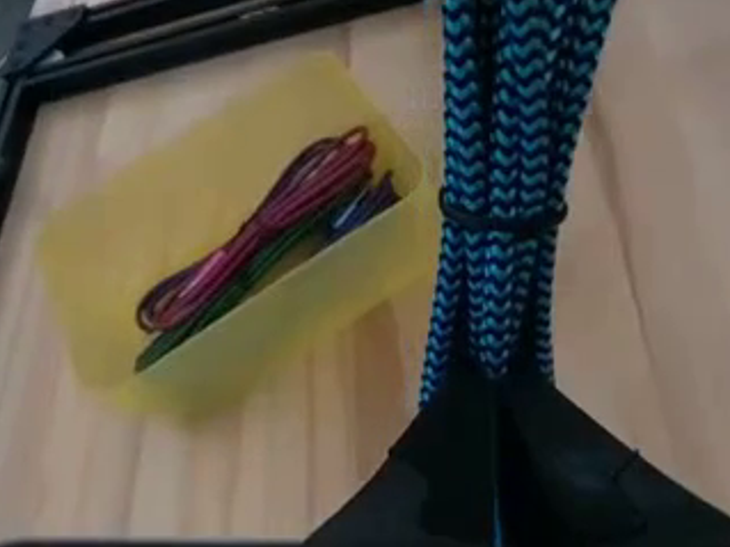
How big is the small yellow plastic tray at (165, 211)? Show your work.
Physical span ~ 18.6 cm
Edge pixels: (69, 354), (404, 142)
Span in the image = sqrt((404 - 69)**2 + (354 - 142)**2) = 396 px
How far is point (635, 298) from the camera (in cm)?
34.8
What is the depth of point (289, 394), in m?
0.368
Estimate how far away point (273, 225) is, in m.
0.399
